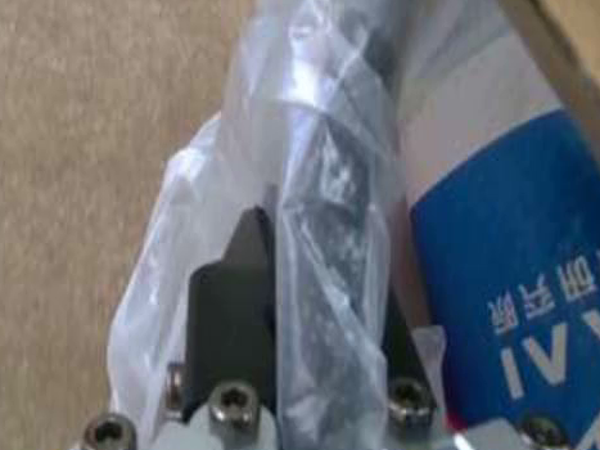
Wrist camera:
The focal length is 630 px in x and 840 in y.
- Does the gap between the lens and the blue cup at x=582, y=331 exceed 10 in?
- No
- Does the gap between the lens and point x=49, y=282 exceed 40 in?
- No
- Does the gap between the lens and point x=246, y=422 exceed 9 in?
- No
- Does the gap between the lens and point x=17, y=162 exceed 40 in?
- No
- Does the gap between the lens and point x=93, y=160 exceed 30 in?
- No
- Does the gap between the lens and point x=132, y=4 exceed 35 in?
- No
